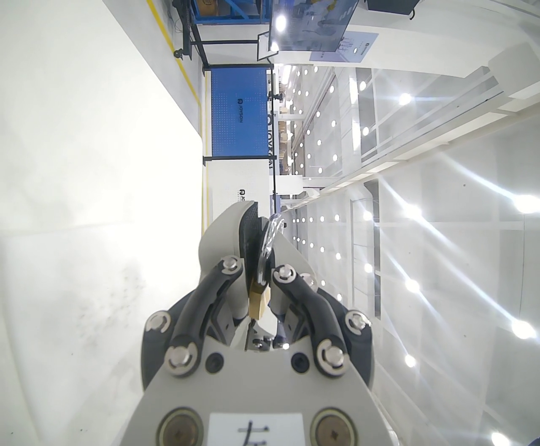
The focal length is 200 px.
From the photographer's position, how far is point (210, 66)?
123.88 inches

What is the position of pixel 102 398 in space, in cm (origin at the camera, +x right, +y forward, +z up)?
(-21.0, 24.0, -22.9)

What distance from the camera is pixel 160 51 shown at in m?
1.756

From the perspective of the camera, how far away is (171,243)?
18.39 inches

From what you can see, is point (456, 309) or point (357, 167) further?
point (357, 167)

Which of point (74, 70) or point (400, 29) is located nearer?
point (74, 70)

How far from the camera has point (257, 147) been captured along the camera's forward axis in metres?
3.320

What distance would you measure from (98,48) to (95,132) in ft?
0.336

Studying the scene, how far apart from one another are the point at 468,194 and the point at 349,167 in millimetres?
3278

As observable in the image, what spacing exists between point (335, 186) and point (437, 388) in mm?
6667

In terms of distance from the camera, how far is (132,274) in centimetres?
31.5

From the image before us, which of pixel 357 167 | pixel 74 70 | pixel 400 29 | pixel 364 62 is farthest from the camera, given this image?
pixel 357 167

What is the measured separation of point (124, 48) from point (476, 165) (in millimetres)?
6905

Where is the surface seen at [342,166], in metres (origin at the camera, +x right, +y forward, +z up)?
(2.853, 7.104, 2.028)

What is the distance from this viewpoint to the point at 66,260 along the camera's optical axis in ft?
0.645

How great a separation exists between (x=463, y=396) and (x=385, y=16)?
8081 mm

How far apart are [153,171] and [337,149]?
7.978 metres

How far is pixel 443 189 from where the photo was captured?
5.068 metres

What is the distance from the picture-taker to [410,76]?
5.117 metres

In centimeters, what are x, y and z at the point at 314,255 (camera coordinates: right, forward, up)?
(233.3, 901.5, -144.0)

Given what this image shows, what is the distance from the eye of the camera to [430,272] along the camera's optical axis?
532.0cm

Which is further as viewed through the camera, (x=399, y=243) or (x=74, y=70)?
(x=399, y=243)

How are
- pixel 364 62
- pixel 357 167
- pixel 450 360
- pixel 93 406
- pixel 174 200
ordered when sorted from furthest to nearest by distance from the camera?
pixel 357 167
pixel 450 360
pixel 364 62
pixel 174 200
pixel 93 406
